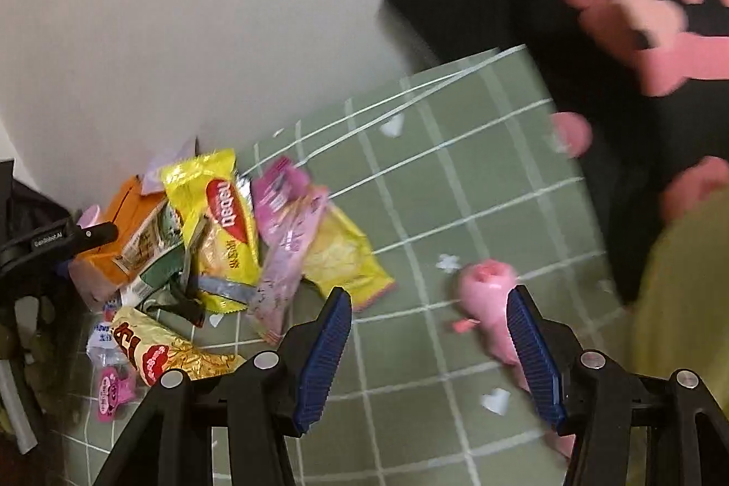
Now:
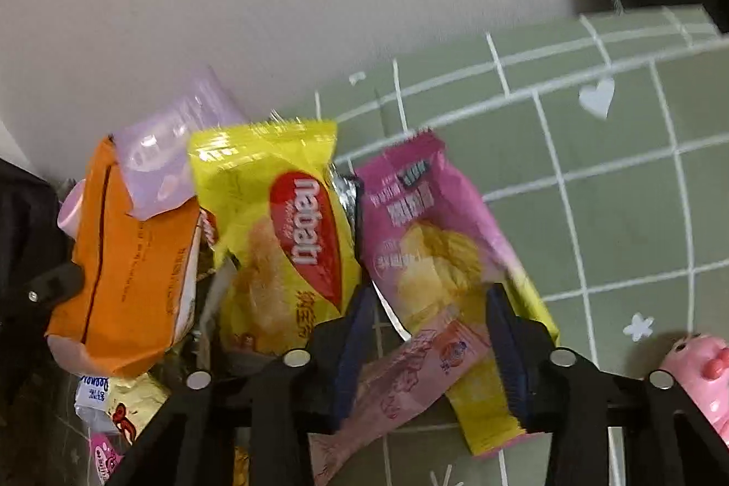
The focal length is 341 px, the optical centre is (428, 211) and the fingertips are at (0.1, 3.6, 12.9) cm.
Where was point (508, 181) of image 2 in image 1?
[349, 182]
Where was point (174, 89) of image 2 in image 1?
[166, 145]
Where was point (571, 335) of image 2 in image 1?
[401, 275]
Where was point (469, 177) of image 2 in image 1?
[325, 184]
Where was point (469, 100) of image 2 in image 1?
[331, 139]
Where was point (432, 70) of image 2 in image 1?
[317, 125]
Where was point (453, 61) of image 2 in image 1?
[328, 118]
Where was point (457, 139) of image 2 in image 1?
[319, 164]
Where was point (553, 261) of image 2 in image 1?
[382, 226]
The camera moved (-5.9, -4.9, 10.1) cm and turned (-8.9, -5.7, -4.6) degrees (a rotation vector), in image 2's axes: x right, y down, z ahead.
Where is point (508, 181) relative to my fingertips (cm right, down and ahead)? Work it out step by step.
In image 1: (349, 182)
Lens distortion: small
With the camera's turn undone = (349, 182) rotated by (8.9, 5.7, 4.6) degrees = (387, 123)
Shift in x = 387 - 508 = -121 px
Pixels from centre = 387 - 428 = -41 px
Depth = (focal length * move right - pixels from centre * move ahead) / shift = (341 * (-5.9) - (-41) * 10.1) / (-121) = (-2011.9 - (-414.1)) / (-121) = -1597.8 / (-121) = 13.2 cm
Right of the camera = (x - centre x) * depth / focal length = (508 - 428) * 13.2 / 341 = 3.1 cm
Down from the camera = (y - centre y) * depth / focal length = (181 - 211) * 13.2 / 341 = -1.2 cm
From the fingertips = (right, down, depth) - fingertips = (3.1, -1.2, 13.2) - (0.1, 3.6, 12.9) = (3.0, -4.8, 0.3) cm
If I closed now, would that point be between the fingertips? no
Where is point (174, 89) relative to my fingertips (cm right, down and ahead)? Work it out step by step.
In image 1: (166, 145)
Lens distortion: too large to triangulate
Estimated depth ~ 16.6 cm
Right of the camera ~ -16.7 cm
Down from the camera ~ -7.9 cm
From the fingertips = (right, down, depth) - fingertips = (-16.7, -7.9, 16.6) - (0.1, 3.6, 12.9) = (-16.8, -11.5, 3.7) cm
If I closed now, would that point be between the fingertips? no
